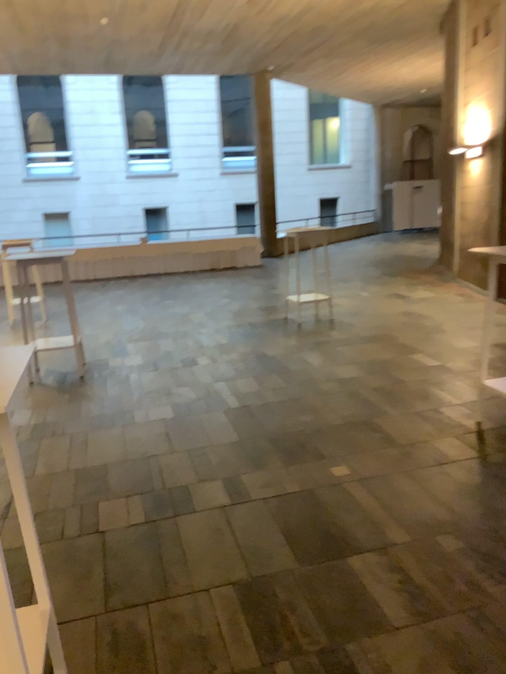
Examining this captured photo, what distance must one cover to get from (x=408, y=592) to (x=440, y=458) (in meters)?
1.22

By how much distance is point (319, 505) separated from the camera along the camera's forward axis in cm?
288

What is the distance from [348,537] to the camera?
102 inches

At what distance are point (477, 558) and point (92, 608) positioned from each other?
63.7 inches

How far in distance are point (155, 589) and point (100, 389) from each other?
265 cm

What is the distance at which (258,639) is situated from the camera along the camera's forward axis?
79.8 inches

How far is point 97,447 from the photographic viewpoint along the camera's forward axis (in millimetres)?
3676

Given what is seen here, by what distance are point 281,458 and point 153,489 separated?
2.63 ft

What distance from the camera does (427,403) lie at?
13.5 ft

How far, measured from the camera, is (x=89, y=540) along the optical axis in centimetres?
265

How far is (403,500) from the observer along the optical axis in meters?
2.88

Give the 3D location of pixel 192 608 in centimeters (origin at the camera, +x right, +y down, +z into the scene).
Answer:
(-23, 110, 220)

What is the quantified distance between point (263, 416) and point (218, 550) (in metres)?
1.58

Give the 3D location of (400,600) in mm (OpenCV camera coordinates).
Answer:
(580, 1056, 2176)

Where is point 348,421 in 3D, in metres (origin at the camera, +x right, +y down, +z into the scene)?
(0.67, 0.64, 3.90)

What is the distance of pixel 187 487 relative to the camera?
3.13 metres

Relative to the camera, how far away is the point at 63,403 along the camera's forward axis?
4.48 metres
